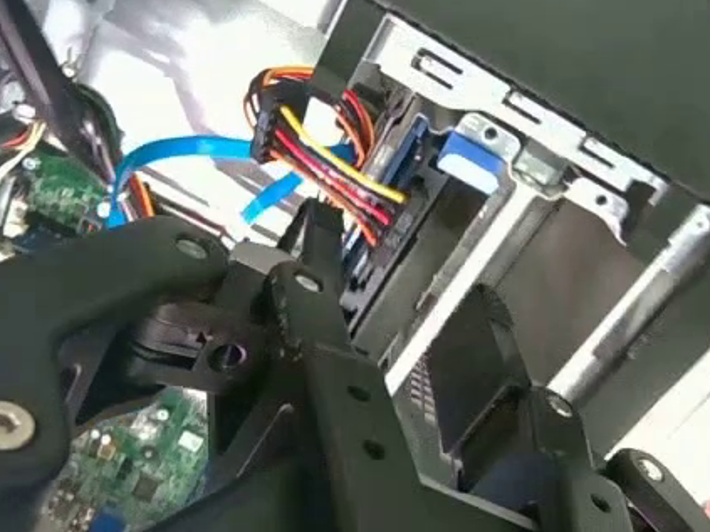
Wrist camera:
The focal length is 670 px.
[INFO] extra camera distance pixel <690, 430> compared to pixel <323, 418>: 32 cm
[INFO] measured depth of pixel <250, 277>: 12 cm
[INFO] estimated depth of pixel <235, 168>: 36 cm
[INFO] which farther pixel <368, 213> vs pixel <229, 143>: Pixel <229, 143>
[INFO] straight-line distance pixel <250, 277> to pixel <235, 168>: 25 cm
